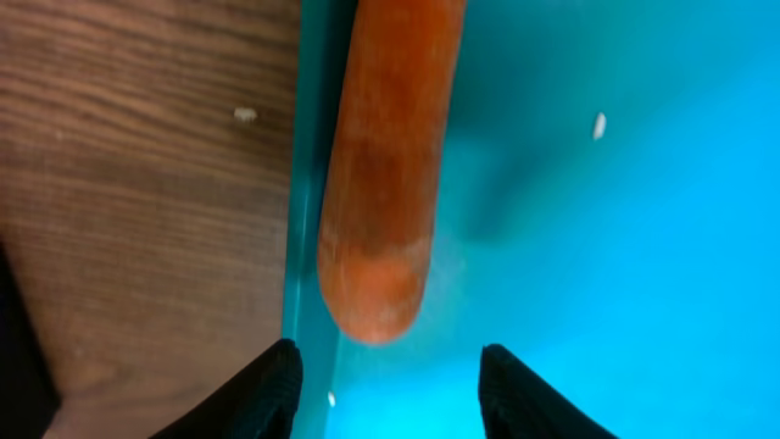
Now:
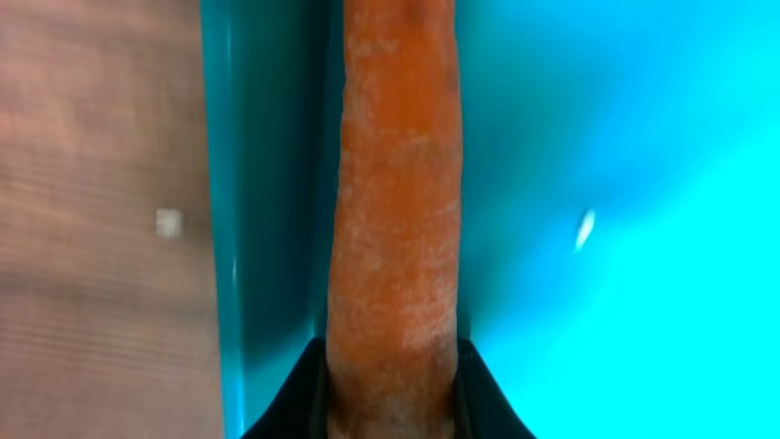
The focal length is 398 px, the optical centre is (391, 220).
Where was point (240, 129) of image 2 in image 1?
[317, 29]
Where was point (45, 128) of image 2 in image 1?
[151, 26]
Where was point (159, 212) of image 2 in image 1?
[238, 106]
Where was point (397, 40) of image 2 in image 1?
out of view
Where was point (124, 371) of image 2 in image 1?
[193, 255]
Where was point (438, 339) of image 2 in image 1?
moved
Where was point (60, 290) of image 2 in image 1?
[146, 177]
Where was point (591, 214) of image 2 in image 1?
[603, 114]
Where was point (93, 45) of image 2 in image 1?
out of view
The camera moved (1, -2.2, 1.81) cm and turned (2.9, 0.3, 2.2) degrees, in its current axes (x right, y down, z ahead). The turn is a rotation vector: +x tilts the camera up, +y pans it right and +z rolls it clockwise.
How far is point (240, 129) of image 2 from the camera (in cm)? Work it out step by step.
Match in image 1: (317, 29)
Lens distortion: small
Corrected for the turn = (317, 29) rotated by (-2.9, -0.3, -2.2) degrees = (310, 56)
Shift in y = 56 - 129 = -73 px
Pixels from centre = 56 - 220 = -164 px
Depth = (focal length * move down - pixels from centre * move ahead) / shift = (398 * (-2.2) - (-164) * 1.81) / (-73) = (-875.6 - (-296.84)) / (-73) = -578.76 / (-73) = 7.9 cm
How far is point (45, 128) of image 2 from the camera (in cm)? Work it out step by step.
Match in image 1: (151, 26)
Lens distortion: small
Corrected for the turn = (151, 26) rotated by (-2.9, -0.3, -2.2) degrees = (147, 59)
Shift in x = 147 - 45 = 102 px
Pixels from centre = 147 - 391 = -244 px
Depth = (focal length * move right - pixels from centre * move ahead) / shift = (398 * 1 - (-244) * 1.81) / 102 = (398 - (-441.64)) / 102 = 839.64 / 102 = 8.2 cm
